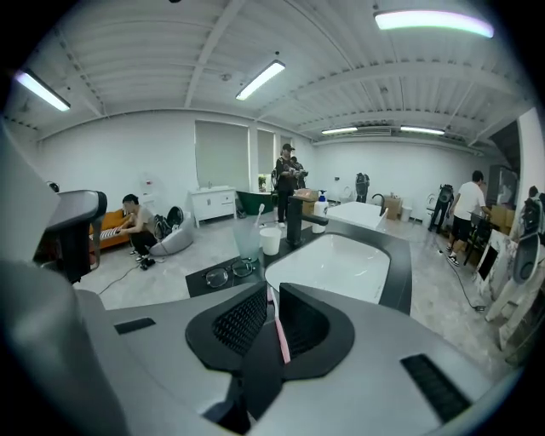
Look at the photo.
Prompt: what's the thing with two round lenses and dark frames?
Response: a pair of glasses

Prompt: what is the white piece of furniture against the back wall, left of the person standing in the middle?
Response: it's a white cabinet with legs.

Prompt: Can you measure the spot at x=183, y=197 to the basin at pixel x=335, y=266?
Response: 3.27 meters

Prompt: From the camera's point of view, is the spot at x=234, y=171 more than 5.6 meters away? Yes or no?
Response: no

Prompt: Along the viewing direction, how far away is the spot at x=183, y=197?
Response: 2.63 meters

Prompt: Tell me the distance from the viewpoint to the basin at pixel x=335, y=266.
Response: 0.45 meters

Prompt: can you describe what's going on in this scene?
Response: it's a fisheye view of a big white room with strip lights on the ceiling, and a gripper holding something thin and pink in the foreground. just past it there's a white sink in a dark counter with some cups and glasses beside it. a few people are around the room, one sitting on the left and others standing further back and on the right.

